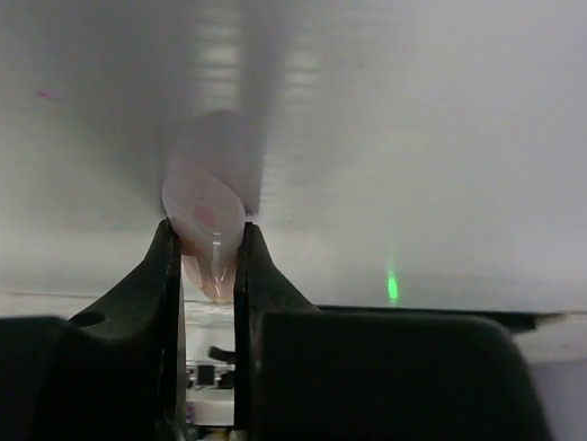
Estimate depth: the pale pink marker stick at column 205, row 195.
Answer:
12.1 centimetres
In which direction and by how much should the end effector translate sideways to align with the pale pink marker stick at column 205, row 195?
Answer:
0.2 centimetres to the left
